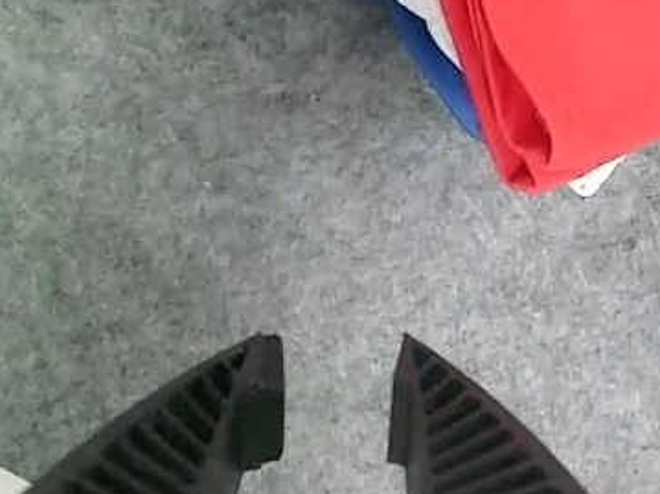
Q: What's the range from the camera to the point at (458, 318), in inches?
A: Somewhere near 10 inches.
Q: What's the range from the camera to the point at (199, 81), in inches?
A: Somewhere near 9 inches.
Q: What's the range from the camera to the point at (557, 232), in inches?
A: Somewhere near 10 inches.
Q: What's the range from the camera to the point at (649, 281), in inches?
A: Somewhere near 11 inches.
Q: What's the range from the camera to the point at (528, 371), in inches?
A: Somewhere near 10 inches.
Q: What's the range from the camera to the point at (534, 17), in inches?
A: Somewhere near 7 inches.
